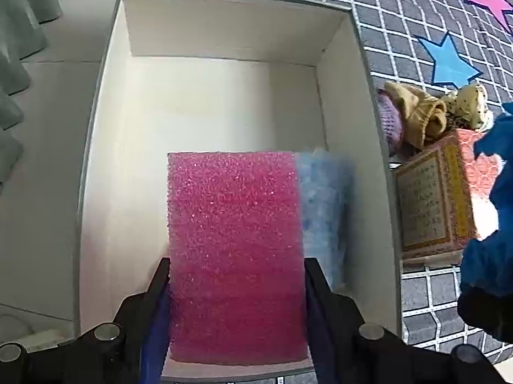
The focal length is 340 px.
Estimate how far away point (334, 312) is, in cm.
8.5
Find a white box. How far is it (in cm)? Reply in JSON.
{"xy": [201, 69], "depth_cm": 32.4}
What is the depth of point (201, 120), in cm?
30.8
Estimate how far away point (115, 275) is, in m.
0.256
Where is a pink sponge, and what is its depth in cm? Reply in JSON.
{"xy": [232, 206], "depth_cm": 10.4}
